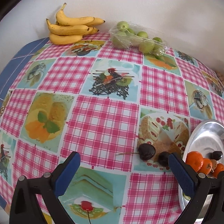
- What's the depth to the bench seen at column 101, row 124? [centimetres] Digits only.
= 18.4
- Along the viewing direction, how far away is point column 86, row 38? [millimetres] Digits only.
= 330
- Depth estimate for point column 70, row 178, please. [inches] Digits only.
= 3.1
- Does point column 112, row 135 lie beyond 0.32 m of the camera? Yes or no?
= No.
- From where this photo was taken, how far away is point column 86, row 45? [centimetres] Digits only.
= 30.0
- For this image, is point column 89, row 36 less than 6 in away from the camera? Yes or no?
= No.
